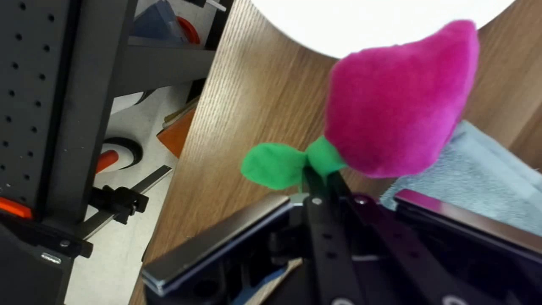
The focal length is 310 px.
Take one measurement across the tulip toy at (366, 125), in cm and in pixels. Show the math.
Physical size ~ 5.5 cm
Edge pixels: (345, 57), (383, 177)
Size in pixels = sqrt((383 - 345)**2 + (177 - 57)**2) = 126 px
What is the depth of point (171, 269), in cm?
8.9
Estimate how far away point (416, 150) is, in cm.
12.6
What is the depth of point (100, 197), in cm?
37.3
